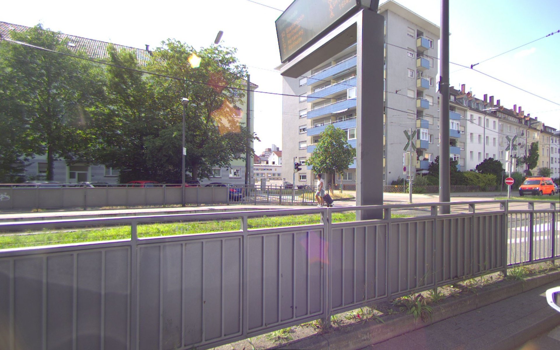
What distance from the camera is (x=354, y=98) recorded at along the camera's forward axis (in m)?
2.80

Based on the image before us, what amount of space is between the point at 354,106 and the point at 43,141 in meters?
27.3

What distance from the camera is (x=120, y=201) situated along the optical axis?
11.7m

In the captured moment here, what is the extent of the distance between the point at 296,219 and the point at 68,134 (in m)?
18.2

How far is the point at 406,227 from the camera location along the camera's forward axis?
8.50m

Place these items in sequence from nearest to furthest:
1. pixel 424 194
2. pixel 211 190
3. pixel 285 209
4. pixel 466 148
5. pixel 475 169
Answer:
pixel 285 209
pixel 211 190
pixel 424 194
pixel 475 169
pixel 466 148

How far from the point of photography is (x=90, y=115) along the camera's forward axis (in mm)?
20006

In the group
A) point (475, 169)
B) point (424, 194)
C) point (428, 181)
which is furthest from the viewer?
point (475, 169)

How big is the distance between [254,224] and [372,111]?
6884 mm

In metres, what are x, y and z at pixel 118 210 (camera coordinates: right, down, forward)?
(-5.50, 1.08, 9.66)

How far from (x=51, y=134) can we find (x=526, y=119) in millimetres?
94380

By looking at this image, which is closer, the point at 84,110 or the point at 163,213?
the point at 163,213

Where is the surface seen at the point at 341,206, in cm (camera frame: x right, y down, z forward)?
(52, 24, 251)

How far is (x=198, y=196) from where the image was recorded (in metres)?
13.2

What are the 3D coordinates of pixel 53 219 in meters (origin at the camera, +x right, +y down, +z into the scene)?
(-6.90, 1.24, 8.66)

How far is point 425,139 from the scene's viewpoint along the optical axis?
40388 millimetres

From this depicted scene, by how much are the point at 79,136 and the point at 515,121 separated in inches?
3120

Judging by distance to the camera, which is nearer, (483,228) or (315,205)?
(483,228)

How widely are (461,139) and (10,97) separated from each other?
58.8 m

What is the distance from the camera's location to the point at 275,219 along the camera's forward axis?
10.0m

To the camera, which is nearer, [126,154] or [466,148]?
[126,154]

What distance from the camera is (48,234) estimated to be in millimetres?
7302

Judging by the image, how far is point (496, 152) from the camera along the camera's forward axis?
197 feet
